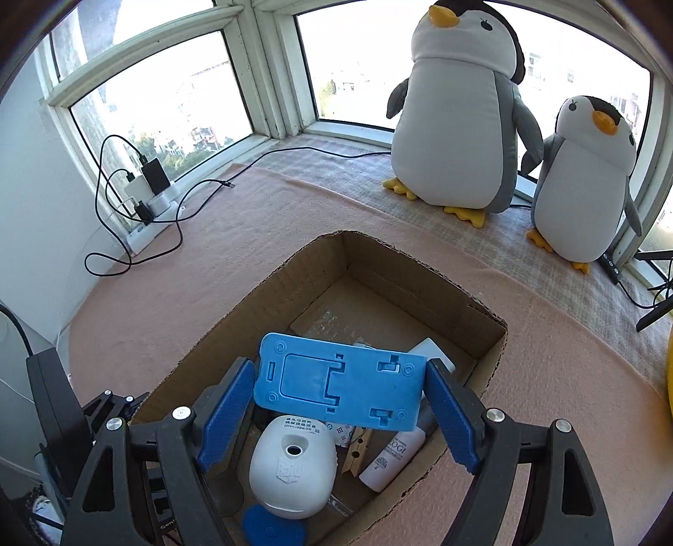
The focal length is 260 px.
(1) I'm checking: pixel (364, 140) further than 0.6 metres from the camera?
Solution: no
